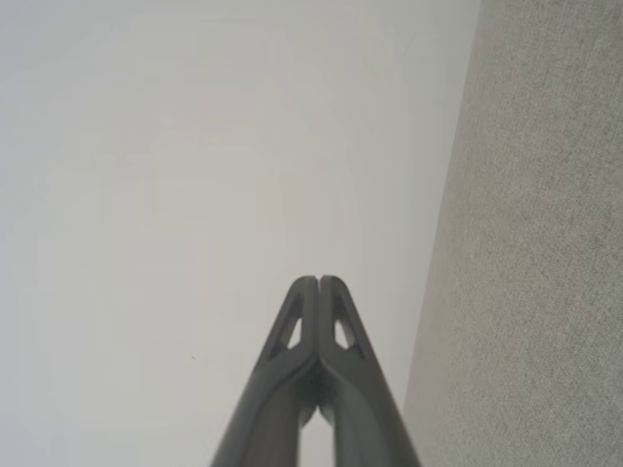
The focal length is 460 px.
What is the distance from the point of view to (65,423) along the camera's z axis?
68.2 centimetres

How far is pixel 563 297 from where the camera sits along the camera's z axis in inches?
8.44

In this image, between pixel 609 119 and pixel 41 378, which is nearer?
pixel 609 119

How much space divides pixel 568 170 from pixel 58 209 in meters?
0.538

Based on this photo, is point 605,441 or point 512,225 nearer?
point 605,441

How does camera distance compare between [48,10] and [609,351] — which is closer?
[609,351]

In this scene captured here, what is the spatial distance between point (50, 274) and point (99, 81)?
0.842ft

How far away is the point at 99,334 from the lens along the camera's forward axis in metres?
0.623

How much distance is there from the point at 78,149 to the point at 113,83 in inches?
3.49

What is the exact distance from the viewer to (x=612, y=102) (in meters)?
0.177

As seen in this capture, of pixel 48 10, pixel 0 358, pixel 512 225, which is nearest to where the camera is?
pixel 512 225

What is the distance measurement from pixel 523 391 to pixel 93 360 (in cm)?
57.5

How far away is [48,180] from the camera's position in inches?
20.72

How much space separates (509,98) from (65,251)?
0.528 m

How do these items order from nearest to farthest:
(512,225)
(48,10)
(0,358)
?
(512,225) → (48,10) → (0,358)

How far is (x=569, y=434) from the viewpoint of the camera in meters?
0.214

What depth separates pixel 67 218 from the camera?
548 mm

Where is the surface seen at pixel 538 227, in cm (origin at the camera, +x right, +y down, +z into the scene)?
(11.7, -0.3, 23.4)

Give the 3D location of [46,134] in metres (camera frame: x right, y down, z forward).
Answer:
(-0.298, -0.111, 0.504)

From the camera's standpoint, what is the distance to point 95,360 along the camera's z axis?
640 mm

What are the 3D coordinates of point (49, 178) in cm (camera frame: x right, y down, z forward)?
(-30.5, -6.4, 52.5)

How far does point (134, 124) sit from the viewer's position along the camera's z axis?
511mm

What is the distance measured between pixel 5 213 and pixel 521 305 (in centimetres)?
56.3
